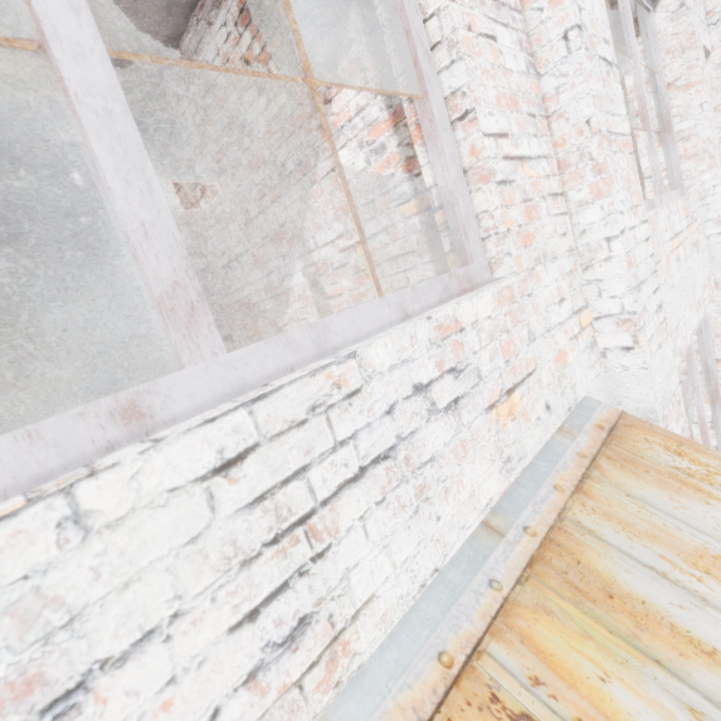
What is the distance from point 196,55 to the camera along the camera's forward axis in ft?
10.6

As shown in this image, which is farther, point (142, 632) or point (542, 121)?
point (542, 121)

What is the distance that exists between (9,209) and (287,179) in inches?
169

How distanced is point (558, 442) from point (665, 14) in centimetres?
596

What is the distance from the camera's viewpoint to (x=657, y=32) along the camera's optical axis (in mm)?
4920

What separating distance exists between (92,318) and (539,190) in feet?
21.4

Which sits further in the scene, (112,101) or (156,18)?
(156,18)

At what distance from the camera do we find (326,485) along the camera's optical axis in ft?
3.02

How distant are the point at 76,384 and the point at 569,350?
21.5 ft

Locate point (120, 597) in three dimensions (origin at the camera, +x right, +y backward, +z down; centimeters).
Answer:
(-39, -63, 38)

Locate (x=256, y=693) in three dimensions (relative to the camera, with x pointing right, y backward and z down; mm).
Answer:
(-203, -754, 647)

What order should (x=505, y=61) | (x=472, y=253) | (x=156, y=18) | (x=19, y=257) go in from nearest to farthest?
(x=472, y=253) → (x=505, y=61) → (x=156, y=18) → (x=19, y=257)

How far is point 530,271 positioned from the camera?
1751 millimetres

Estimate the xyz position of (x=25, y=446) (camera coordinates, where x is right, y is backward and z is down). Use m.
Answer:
(-0.56, -0.66, 0.14)

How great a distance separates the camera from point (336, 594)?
90 cm

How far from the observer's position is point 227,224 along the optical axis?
3733 mm

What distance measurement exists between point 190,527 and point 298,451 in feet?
0.86

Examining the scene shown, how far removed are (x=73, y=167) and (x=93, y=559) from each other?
214 inches

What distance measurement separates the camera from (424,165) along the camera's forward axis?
1.80 metres

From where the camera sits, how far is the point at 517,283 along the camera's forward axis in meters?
1.66

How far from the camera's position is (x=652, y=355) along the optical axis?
7.12ft

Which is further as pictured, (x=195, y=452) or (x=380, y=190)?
(x=380, y=190)

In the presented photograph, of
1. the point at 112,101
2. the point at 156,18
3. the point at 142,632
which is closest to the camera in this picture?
the point at 142,632
